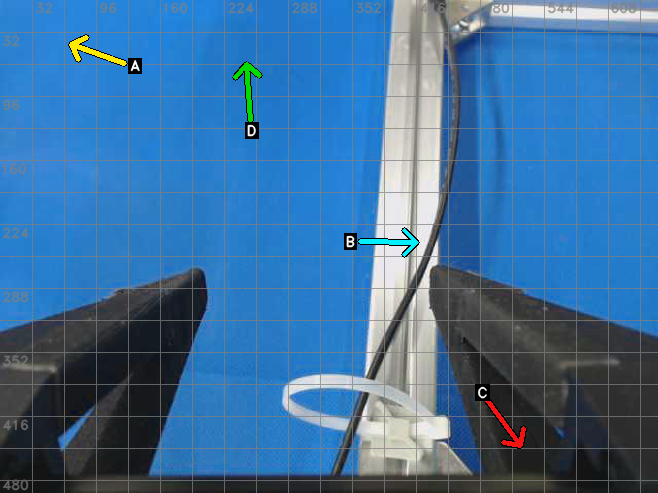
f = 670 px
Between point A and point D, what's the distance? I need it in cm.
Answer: 11.3 cm
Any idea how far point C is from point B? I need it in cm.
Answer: 19.3 cm
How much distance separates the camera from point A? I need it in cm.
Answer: 41.7 cm
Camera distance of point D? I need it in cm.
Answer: 40.3 cm
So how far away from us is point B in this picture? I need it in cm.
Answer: 30.7 cm
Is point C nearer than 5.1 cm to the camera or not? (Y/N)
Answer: N
